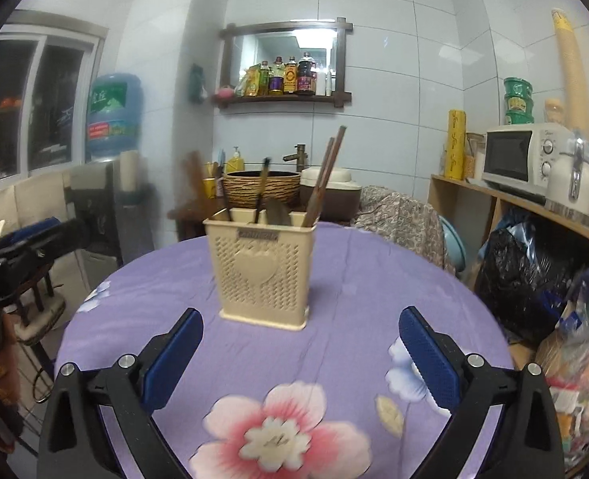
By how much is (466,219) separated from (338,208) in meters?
0.80

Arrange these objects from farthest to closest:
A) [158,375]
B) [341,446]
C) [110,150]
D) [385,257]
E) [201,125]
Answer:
[201,125] → [110,150] → [385,257] → [341,446] → [158,375]

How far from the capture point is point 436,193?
1.20m

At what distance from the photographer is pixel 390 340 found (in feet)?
1.01

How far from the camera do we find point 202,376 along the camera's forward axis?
9.47 inches

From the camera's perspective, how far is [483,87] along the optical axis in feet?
2.52

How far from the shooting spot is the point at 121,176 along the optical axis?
79.4cm

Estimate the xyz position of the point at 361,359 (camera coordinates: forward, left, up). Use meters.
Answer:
(0.277, -0.085, -0.153)

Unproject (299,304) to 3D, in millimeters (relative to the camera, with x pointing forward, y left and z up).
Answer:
(321, -7, -88)

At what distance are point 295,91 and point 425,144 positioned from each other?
75.8 centimetres

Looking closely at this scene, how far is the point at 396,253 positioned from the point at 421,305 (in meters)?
0.22

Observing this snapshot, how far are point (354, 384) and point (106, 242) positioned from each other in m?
1.12

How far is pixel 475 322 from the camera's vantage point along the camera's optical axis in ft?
1.04

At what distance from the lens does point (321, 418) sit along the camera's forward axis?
199 mm

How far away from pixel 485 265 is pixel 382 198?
1.539 ft

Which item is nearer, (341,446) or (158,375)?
(158,375)

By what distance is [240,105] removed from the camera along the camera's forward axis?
1.22 meters

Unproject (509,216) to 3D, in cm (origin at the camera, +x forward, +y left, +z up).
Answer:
(57.9, -71.6, 7.6)

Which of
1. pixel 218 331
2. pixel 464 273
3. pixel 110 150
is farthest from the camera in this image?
pixel 464 273

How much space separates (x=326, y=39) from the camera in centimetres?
102.8

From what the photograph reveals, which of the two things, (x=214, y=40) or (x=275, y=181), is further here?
(x=214, y=40)

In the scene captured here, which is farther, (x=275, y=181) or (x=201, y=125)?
(x=201, y=125)

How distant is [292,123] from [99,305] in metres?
1.21
